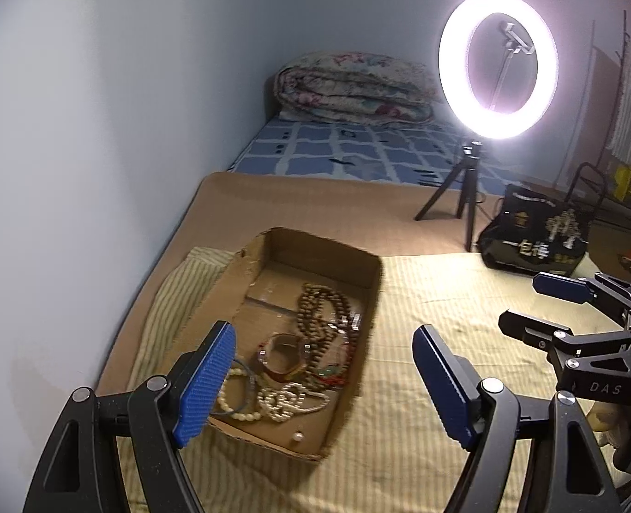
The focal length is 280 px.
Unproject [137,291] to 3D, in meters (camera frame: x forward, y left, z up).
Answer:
(0.379, 0.278, -0.055)

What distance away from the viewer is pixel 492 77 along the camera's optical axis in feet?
1.05

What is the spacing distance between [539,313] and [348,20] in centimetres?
145.4

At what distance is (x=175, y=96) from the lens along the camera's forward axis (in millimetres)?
409

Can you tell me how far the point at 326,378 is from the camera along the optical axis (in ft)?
0.94

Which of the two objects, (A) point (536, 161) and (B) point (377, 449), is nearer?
(B) point (377, 449)

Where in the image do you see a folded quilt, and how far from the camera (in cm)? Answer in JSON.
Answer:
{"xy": [353, 90], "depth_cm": 103.2}

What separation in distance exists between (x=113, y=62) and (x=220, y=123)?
432mm

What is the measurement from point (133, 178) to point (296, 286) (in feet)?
0.95

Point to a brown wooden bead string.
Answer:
(321, 312)

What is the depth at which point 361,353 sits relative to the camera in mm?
278

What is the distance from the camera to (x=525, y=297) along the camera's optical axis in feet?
1.27

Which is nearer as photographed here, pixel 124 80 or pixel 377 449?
pixel 377 449

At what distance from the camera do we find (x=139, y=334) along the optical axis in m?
0.31

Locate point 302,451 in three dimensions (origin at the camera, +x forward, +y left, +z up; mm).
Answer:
(227, 14, -188)

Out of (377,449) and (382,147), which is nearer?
(377,449)

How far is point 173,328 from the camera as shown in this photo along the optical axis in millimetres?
321

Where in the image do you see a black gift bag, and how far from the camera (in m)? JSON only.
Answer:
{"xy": [537, 238], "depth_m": 0.397}

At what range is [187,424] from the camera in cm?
6.4

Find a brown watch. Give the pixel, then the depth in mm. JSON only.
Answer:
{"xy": [281, 353], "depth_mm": 310}

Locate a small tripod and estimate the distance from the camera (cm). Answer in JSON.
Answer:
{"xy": [472, 168], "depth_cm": 43.8}

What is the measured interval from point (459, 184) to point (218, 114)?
2.271ft

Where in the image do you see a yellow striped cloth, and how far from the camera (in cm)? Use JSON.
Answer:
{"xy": [399, 392], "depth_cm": 28.3}
